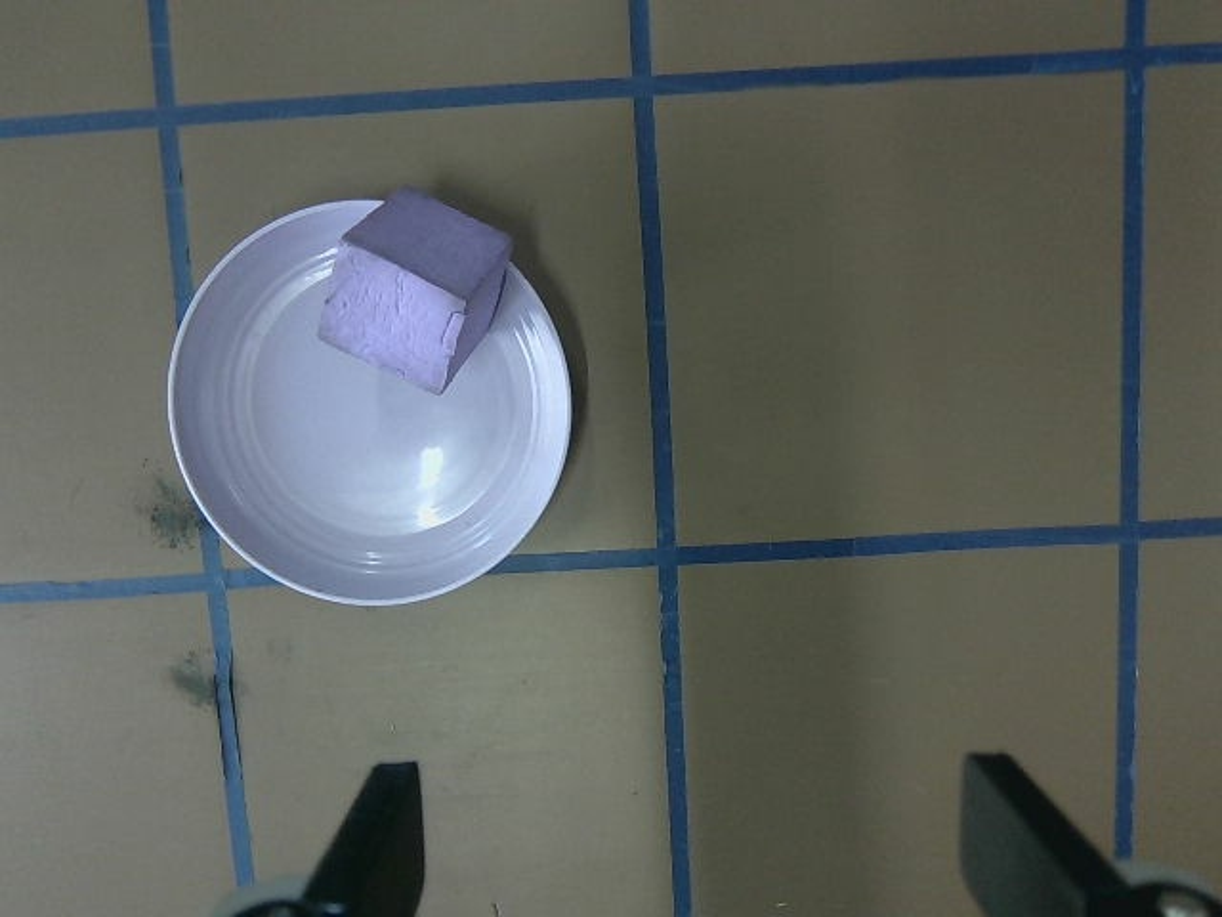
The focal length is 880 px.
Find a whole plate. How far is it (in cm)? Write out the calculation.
Location: (367, 488)
Edge pixels: (184, 322), (548, 496)
Apparent span = sqrt((548 - 184)^2 + (496 - 322)^2) = 403 px
Actual span ≈ 19.6 cm
Depth = focal length * actual span / apparent span = 880 * 19.6 / 403 = 42.8 cm
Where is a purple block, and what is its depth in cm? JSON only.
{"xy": [417, 277], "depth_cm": 36.4}
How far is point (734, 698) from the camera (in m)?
0.469
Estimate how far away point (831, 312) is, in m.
0.447
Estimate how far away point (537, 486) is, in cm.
44.0
